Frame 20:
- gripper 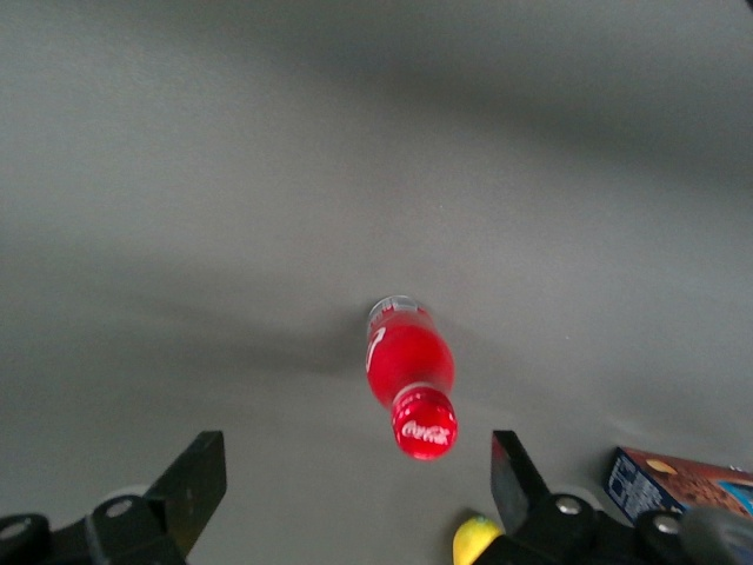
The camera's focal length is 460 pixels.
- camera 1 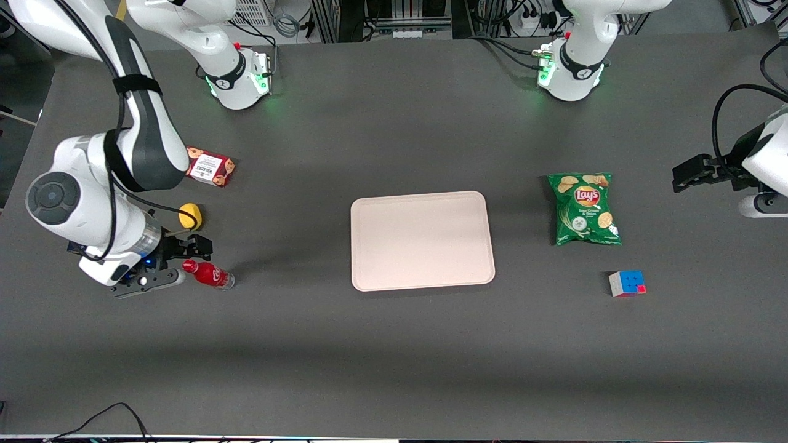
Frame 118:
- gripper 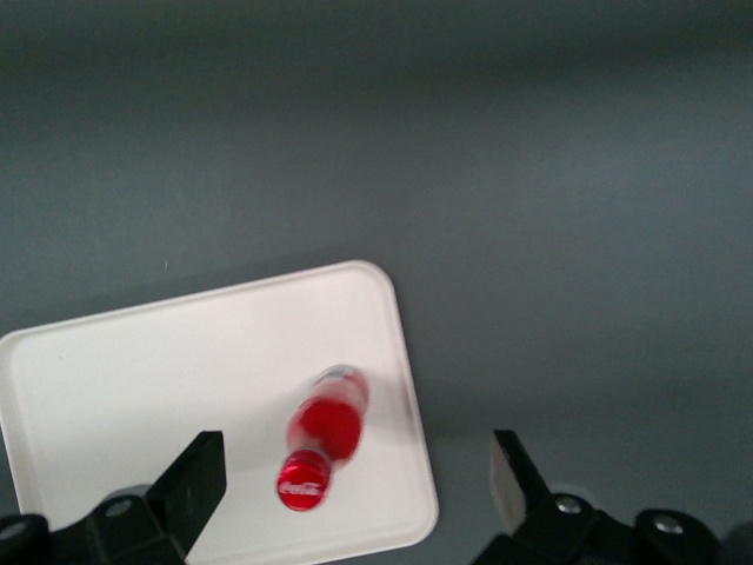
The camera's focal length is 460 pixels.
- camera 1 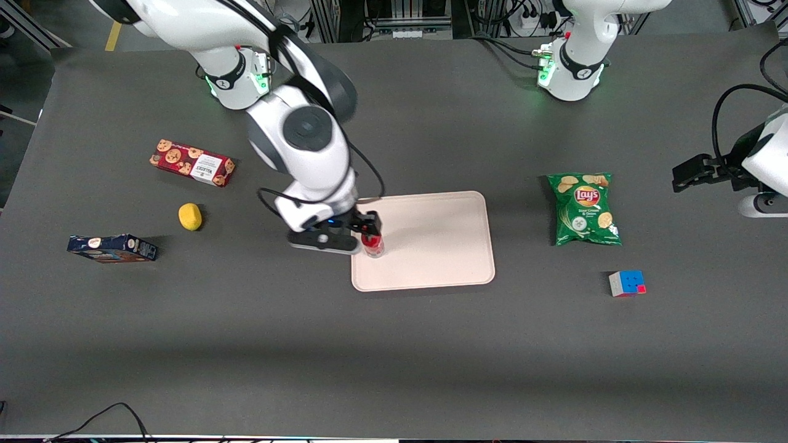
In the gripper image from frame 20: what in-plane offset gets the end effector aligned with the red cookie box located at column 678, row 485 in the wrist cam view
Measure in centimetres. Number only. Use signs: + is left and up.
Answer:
-23.5, -12.4
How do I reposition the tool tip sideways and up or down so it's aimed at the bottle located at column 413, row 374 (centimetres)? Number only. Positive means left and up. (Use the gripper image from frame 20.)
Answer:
-2.5, +0.1
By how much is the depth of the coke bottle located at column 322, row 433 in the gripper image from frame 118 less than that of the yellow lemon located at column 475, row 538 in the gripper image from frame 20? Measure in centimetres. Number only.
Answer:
9.8
